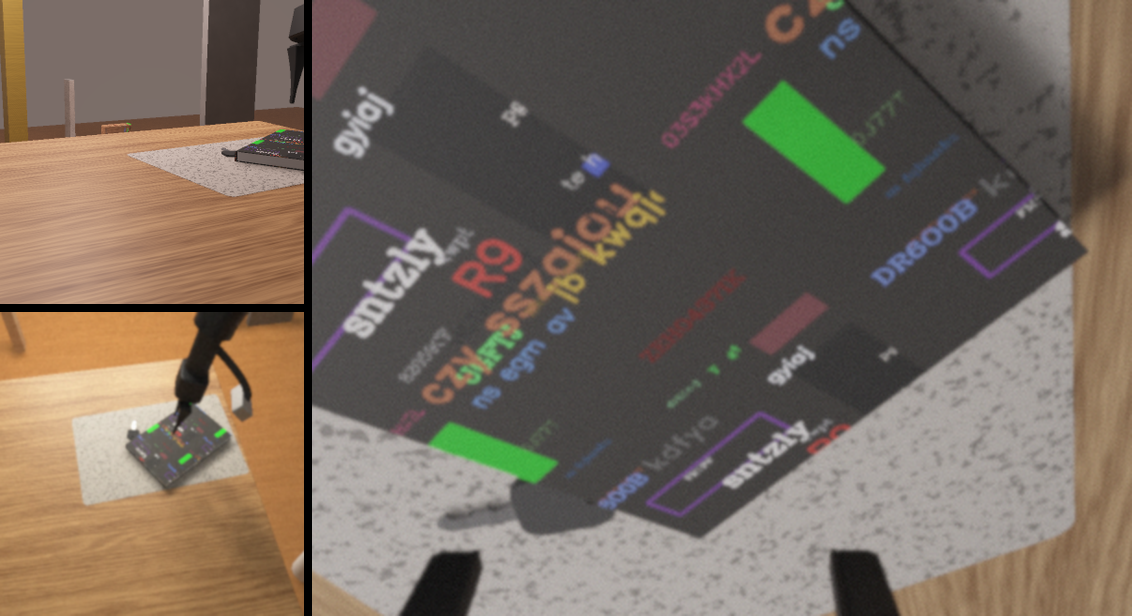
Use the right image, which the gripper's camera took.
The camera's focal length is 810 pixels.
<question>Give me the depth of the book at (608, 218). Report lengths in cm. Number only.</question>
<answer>15</answer>
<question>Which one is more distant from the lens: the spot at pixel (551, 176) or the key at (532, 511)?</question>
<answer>key at (532, 511)</answer>
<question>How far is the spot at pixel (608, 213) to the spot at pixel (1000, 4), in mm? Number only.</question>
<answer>80</answer>
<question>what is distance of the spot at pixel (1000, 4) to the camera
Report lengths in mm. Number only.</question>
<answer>148</answer>
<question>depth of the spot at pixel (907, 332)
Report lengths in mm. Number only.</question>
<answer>183</answer>
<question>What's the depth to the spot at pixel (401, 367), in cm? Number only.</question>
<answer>16</answer>
